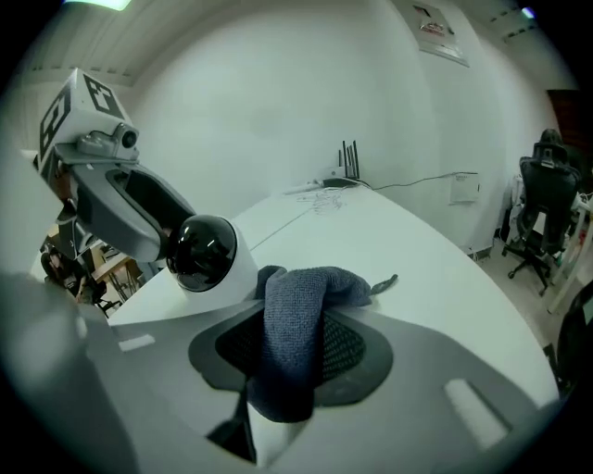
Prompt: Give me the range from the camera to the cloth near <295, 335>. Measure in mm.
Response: 67

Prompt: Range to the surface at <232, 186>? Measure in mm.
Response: 1055

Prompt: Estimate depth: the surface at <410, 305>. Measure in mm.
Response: 98

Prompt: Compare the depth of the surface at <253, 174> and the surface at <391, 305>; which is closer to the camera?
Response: surface at <391, 305>

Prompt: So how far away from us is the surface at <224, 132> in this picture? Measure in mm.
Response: 872

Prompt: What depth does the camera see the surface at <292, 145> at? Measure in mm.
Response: 859

